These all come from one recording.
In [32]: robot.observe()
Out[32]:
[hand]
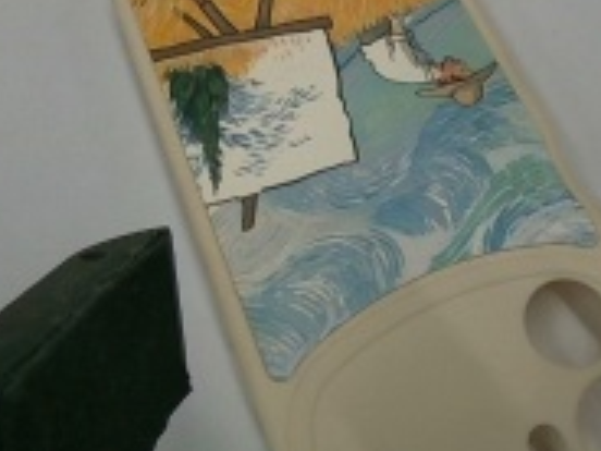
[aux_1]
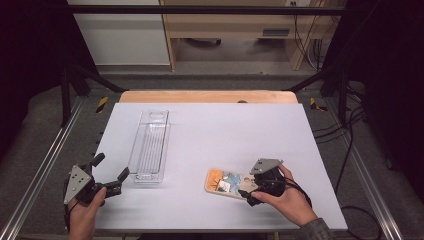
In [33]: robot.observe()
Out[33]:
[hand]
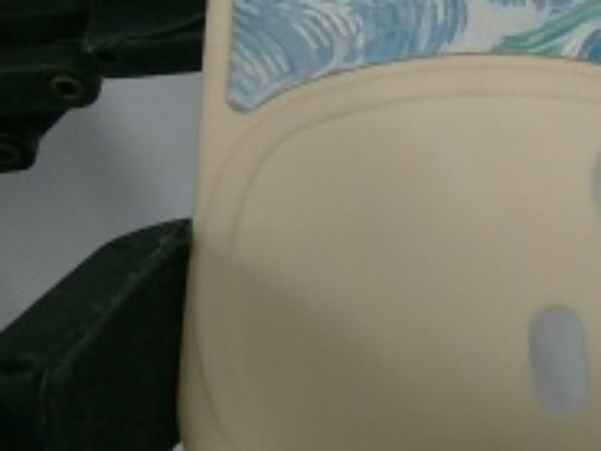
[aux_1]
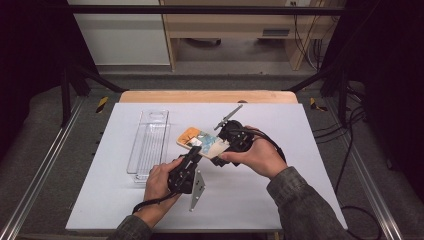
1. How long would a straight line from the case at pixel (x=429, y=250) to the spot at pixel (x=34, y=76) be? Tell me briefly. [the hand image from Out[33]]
Estimated: 8.0 cm.
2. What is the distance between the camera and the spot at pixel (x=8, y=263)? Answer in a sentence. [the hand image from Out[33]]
It's 28.5 cm away.
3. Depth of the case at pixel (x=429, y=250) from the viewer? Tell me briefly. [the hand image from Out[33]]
8.0 cm or so.
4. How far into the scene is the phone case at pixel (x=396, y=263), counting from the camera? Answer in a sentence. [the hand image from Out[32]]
The phone case at pixel (x=396, y=263) sits about 14.2 cm away.
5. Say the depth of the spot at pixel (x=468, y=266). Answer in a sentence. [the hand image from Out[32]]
I'd estimate 14.0 cm.
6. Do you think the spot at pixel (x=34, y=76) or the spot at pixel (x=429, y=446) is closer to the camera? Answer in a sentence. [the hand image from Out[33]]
That would be the spot at pixel (x=429, y=446).
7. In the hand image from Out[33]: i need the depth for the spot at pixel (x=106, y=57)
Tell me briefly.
Depth: 12.3 cm.
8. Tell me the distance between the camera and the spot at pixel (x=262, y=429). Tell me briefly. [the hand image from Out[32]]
Roughly 13.6 cm from the viewpoint.
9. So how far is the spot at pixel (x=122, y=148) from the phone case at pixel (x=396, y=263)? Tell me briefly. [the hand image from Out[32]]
Close to 7.2 cm.
